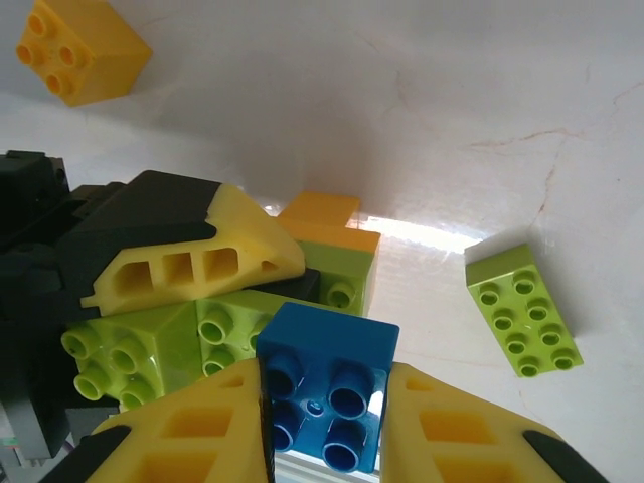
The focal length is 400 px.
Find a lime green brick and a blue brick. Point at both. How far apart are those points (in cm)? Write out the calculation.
Lime green brick: at (506, 286), depth ≈ 18.3 cm
Blue brick: at (327, 359), depth ≈ 8.6 cm
Difference in the image plane ≈ 8.5 cm
Depth difference = 18.3 - 8.6 = 9.7 cm
Straight-line distance = √(difference in the image plane² + depth difference²) = √(8.5² + 9.7²) = 12.9 cm
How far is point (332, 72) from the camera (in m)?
0.179
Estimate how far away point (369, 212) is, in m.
0.207
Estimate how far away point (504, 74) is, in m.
0.161
